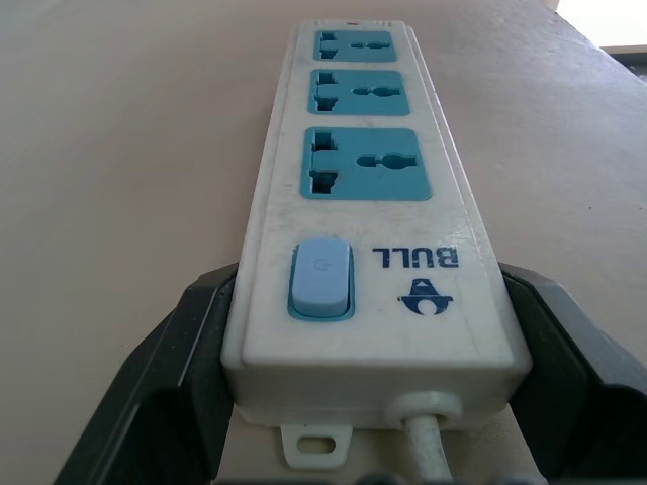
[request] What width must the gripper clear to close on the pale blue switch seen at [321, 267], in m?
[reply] 0.011 metres
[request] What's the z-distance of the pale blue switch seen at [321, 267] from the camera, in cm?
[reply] 8.2 centimetres
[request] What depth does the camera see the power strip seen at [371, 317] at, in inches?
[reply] 3.0 inches
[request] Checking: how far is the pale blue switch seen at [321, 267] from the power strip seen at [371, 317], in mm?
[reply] 14 millimetres
